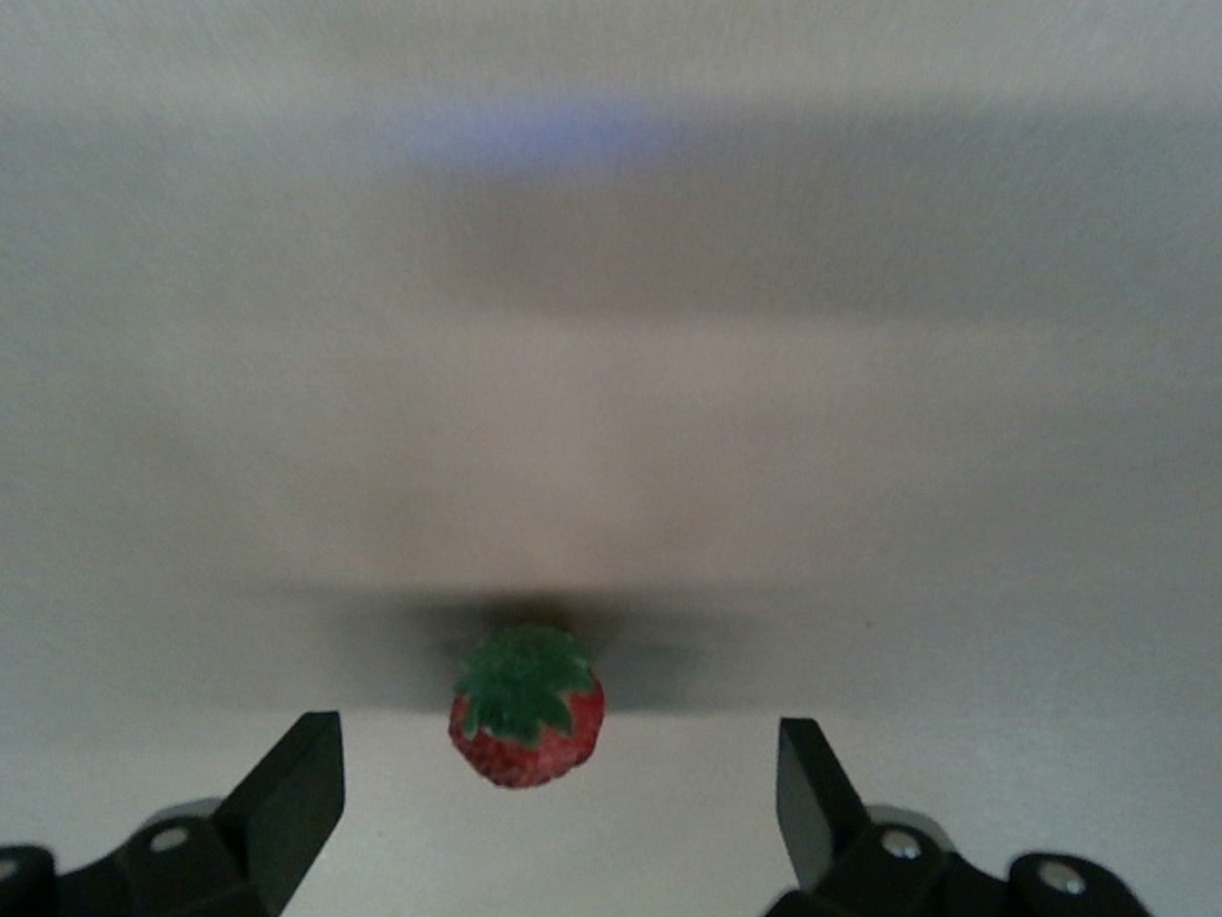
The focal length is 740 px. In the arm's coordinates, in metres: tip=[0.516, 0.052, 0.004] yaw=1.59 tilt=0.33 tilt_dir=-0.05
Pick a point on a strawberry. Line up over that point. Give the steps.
Strawberry: pixel (527, 707)
Going straight down, the gripper lands at: (567, 730)
Error right in the image ≈ -0.007 m
Error up in the image ≈ 0.020 m
Image right, in the arm's axes = (cos(yaw), sin(yaw)) = (cos(1.59), sin(1.59)) = (-0.019, 1.000)
Image up, in the arm's axes = (-sin(yaw), cos(yaw)) = (-1.000, -0.019)
Move = error right × image right + error up × image up = -0.007 × (-0.019, 1.000) + 0.020 × (-1.000, -0.019) = (-0.020, -0.007) m
Goal = tip + move = (0.516, 0.052) + (-0.020, -0.007) = (0.496, 0.045) m
Distance to move = √((-0.020)² + (-0.007)²) = 0.021 m
Lined up before the move (within 0.02 m)? 0.021 ≥ 0.02, so no
